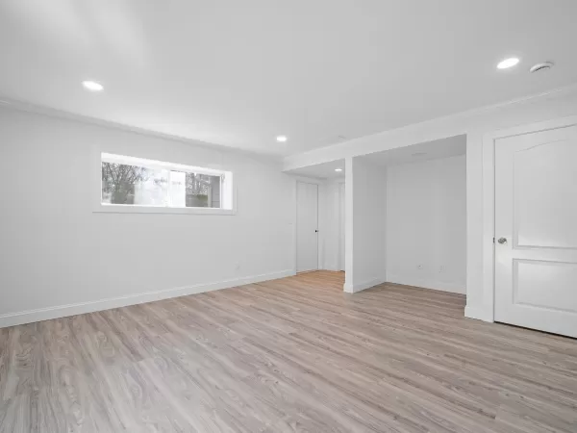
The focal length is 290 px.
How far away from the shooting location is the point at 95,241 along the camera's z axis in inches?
153

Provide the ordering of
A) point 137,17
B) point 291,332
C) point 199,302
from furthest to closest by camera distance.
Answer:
point 199,302 > point 291,332 > point 137,17

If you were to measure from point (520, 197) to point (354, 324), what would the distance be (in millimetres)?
2294

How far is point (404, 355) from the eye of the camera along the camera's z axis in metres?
2.45

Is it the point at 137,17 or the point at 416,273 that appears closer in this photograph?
the point at 137,17

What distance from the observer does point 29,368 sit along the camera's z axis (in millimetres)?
2357

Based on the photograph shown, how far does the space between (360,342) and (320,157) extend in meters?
3.34

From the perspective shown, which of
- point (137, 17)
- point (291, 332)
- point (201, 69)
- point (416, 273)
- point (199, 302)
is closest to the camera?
point (137, 17)

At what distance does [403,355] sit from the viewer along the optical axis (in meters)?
2.45

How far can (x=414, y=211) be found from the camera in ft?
16.9

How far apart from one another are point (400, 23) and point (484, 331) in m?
3.01

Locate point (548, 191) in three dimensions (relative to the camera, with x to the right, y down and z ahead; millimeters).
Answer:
(2697, -263, 2891)

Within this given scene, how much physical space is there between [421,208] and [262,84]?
12.0ft

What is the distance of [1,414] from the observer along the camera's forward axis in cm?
180

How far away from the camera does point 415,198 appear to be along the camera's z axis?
513 centimetres

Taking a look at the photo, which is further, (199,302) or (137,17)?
(199,302)

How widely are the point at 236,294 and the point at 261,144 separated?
250cm

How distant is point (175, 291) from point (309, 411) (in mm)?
3379

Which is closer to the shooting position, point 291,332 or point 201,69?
point 201,69

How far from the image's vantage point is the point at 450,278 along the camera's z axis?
15.4 feet

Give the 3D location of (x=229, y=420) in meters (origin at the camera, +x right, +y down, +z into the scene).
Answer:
(-0.34, 1.18, 1.69)

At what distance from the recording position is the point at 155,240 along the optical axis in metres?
4.41

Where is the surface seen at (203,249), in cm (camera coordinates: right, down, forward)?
(-142, 56, 492)
